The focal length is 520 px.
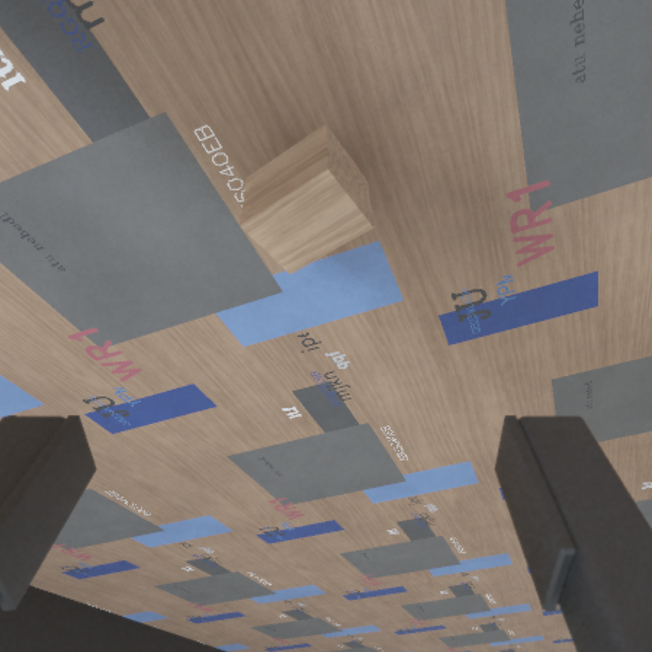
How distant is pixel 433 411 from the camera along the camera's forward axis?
36.2cm

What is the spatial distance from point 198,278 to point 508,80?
0.17 m

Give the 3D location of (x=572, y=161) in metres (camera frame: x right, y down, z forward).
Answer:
(0.106, -0.070, 0.221)

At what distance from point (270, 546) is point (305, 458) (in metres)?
0.20

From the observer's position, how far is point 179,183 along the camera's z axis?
0.743ft

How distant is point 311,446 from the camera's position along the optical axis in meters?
0.39

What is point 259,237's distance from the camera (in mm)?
206

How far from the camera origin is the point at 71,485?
3.65 inches

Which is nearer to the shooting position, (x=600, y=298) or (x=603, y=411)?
(x=600, y=298)

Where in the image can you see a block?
(307,202)

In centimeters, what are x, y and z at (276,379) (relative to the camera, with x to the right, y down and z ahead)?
(-3.1, 3.5, 33.1)

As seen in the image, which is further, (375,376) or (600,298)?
(375,376)

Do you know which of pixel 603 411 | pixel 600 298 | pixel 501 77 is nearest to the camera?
pixel 501 77

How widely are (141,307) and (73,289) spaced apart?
0.03 m

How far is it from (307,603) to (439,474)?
40.0 cm

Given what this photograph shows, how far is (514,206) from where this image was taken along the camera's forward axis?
0.24m

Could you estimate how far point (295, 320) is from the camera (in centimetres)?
29.0

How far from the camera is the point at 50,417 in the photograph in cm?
9.5
